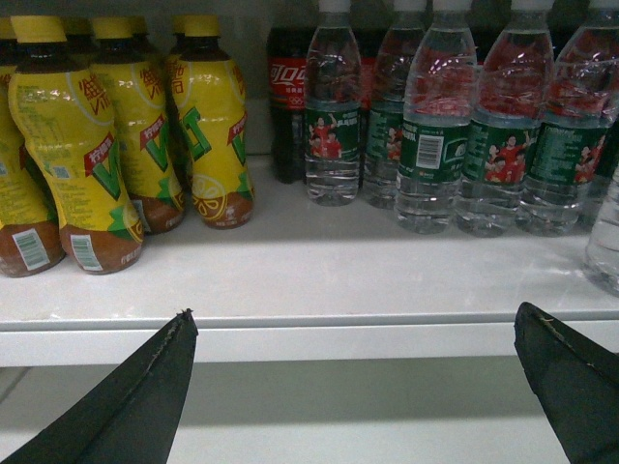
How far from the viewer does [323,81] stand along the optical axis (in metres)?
0.393

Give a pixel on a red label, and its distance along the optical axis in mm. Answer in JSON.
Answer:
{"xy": [287, 98], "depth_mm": 452}

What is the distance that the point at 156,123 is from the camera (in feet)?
1.161

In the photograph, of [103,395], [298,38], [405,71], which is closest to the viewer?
[103,395]

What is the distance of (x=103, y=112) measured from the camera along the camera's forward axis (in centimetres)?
28.9

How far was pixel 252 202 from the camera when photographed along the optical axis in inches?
16.57

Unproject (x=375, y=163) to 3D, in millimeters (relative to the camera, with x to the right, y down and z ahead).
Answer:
(63, -88, 437)

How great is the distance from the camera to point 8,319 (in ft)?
0.968

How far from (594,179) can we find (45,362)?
51.5cm

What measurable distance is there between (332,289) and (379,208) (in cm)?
16.5

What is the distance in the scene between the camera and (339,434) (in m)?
0.479

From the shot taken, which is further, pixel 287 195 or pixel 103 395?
pixel 287 195

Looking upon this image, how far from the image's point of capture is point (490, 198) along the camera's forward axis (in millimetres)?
378

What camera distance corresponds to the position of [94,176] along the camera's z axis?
0.300 meters

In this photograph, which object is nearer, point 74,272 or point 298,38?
point 74,272

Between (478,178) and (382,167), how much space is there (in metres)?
0.104

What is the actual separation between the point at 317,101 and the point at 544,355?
364 mm

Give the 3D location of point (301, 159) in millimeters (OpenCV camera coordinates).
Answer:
(-23, -105, 495)
